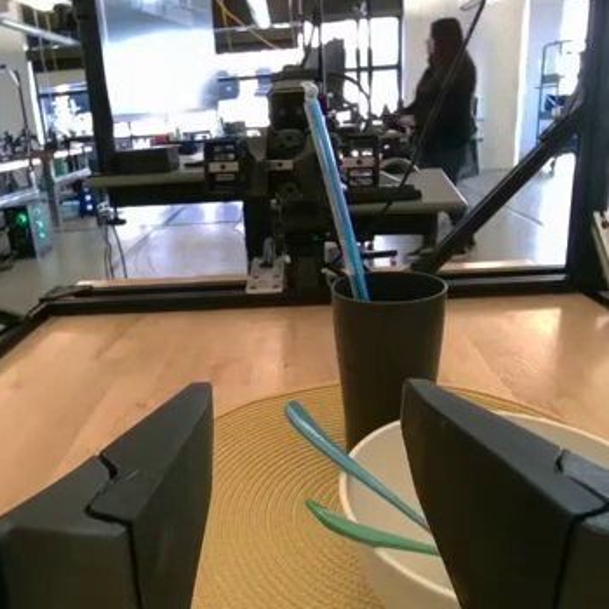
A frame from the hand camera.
### What is the vertical displacement of the white bowl @ column 408, row 575 from the gripper axis in the end effector's frame? Give it in cm. Just the number. Use signs: + is up.
-11.8

### Is the cup positioned less than 10 centimeters from the arm's fingertips? Write 1 for yes and 0 for no.
0

### Before grasping the white bowl @ column 408, row 575, should you move the gripper right? Write 1 for yes and 0 for no.
1

### Find the gripper-frame vertical offset from the pointing axis to the green utensil @ column 369, row 536. Give it in cm. Just the number. Use signs: + is up.
-11.4

### How much more forward travel do the fingers need to be level with the green utensil @ column 369, row 536? Give it in cm. Just the number.
8.8

